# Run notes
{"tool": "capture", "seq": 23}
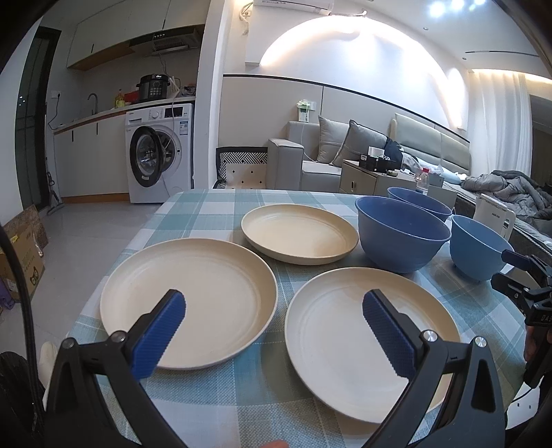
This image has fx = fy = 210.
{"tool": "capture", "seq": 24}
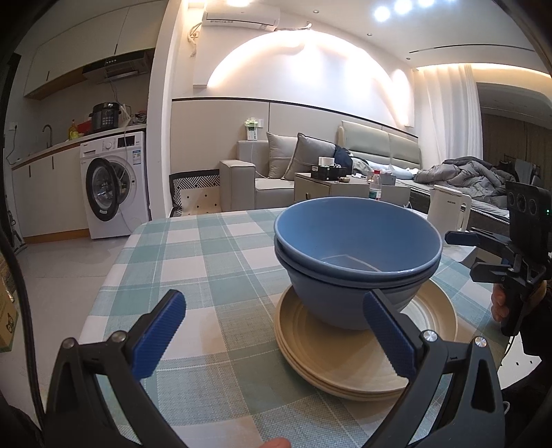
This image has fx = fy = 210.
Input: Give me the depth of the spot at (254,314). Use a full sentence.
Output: Measured from the camera, the spot at (254,314) is 242 mm away.
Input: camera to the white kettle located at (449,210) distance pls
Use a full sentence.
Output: The camera is separated from the white kettle located at (449,210) by 594 mm.
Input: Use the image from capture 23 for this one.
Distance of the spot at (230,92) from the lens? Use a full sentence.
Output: Seen from the camera, the spot at (230,92) lies at a depth of 1778 mm.
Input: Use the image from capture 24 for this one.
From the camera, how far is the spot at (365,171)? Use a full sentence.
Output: The image puts the spot at (365,171) at a depth of 1761 mm.
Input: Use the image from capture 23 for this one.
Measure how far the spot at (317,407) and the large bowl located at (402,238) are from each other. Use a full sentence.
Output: Taking depth into account, the spot at (317,407) and the large bowl located at (402,238) are 206 mm apart.
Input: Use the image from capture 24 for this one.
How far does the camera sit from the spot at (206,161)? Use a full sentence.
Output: By my estimate, the spot at (206,161) is 2015 mm from the camera.
